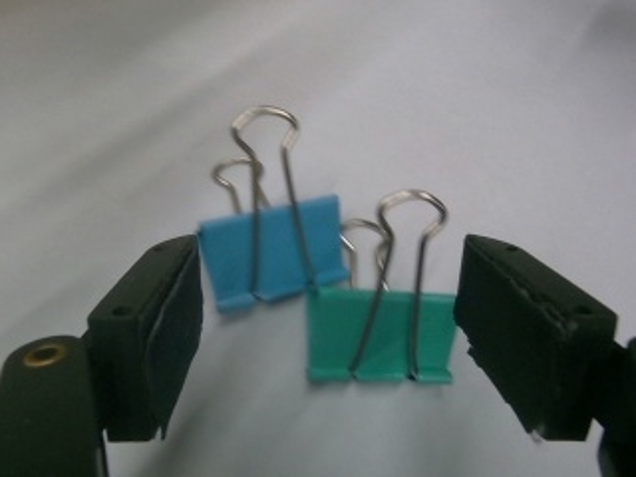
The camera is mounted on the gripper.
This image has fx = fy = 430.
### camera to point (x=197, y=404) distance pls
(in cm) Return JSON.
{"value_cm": 11.4}

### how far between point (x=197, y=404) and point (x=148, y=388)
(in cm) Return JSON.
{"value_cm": 5.4}

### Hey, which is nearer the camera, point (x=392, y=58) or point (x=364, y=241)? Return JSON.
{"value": "point (x=364, y=241)"}

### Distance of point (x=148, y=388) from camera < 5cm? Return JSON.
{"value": false}

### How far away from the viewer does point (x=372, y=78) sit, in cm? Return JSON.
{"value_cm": 19.2}

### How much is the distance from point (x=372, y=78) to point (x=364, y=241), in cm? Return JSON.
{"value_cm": 8.3}

